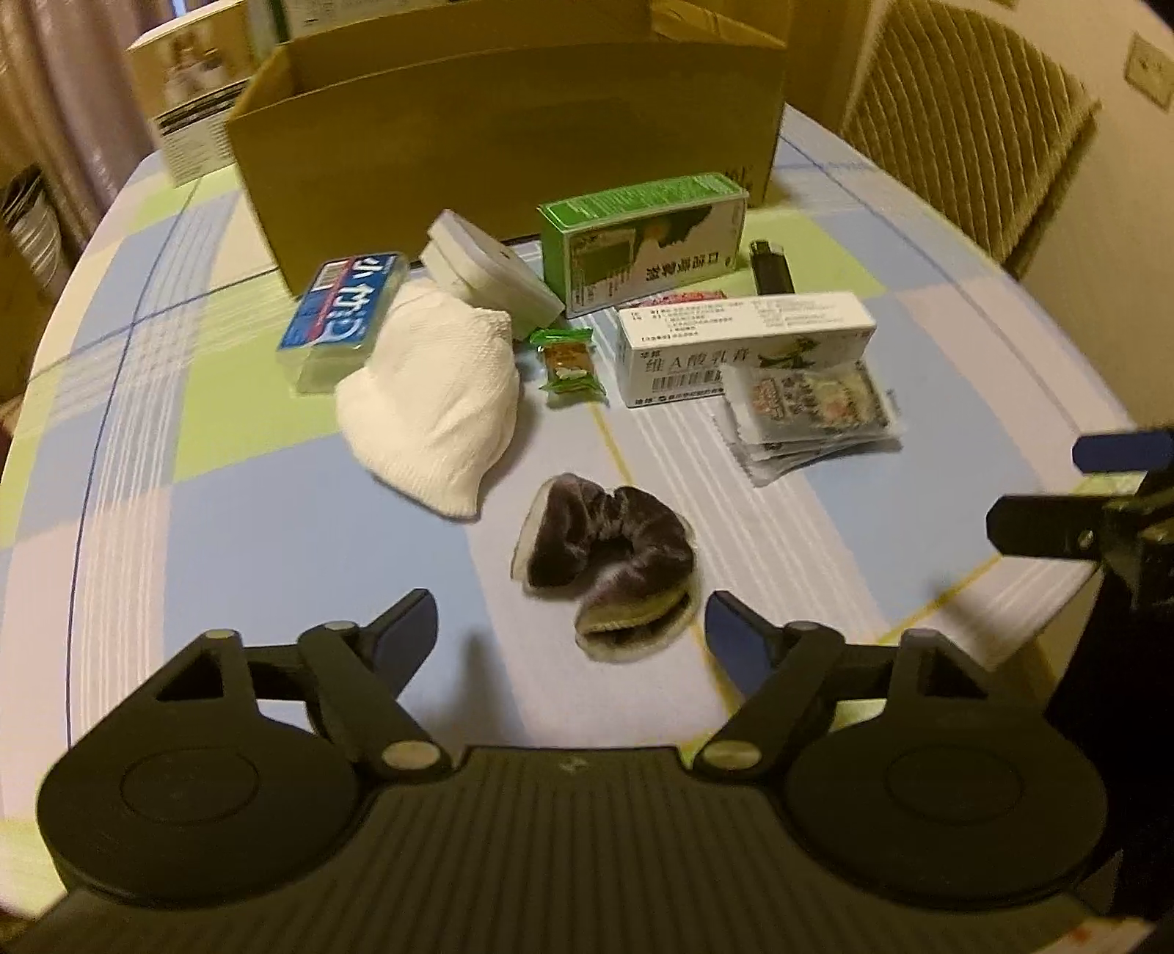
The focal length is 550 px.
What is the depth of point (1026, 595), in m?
0.192
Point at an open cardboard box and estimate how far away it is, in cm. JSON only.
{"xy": [513, 131], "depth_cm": 26.1}
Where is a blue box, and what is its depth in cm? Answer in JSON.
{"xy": [345, 307], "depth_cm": 25.2}
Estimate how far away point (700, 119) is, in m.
0.284
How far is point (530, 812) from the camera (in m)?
0.051
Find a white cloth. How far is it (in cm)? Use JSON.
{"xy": [432, 403], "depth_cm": 20.9}
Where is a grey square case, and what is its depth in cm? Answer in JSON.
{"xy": [488, 264], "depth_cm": 22.5}
